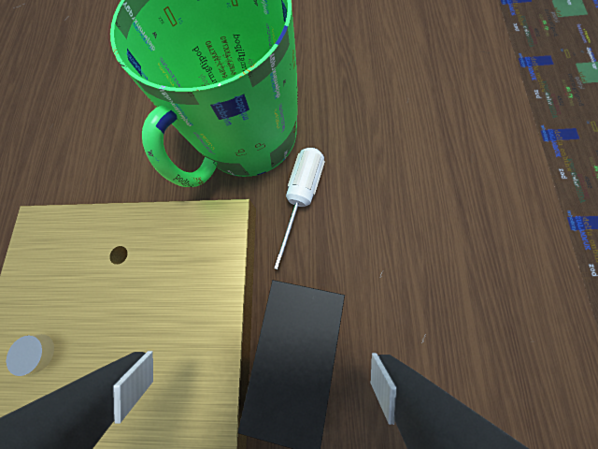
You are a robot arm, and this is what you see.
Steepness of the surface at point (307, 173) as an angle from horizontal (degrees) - 9°
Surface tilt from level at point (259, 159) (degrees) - 85°
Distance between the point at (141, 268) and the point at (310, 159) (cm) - 13.9 cm
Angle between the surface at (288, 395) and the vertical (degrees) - 90°
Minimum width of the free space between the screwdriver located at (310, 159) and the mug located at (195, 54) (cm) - 1.0 cm
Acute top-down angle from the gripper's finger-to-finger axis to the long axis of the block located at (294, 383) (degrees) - 79°
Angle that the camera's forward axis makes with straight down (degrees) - 17°
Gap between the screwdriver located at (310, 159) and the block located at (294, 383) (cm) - 0.9 cm
